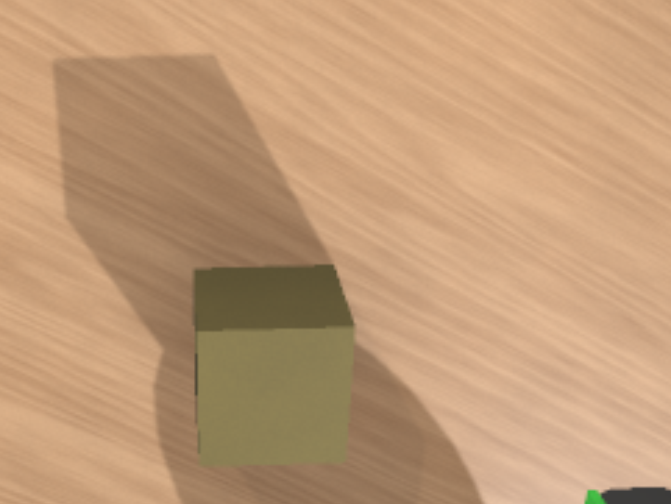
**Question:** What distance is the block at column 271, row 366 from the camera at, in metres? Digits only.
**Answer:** 0.170

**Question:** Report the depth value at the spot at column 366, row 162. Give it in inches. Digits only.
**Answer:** 7.2

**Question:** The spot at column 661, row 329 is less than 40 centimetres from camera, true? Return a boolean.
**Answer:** true

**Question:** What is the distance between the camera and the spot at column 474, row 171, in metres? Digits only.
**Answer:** 0.187

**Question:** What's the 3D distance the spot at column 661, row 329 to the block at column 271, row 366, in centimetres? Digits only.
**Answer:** 8.4

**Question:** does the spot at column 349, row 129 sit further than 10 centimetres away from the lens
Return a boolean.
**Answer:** true

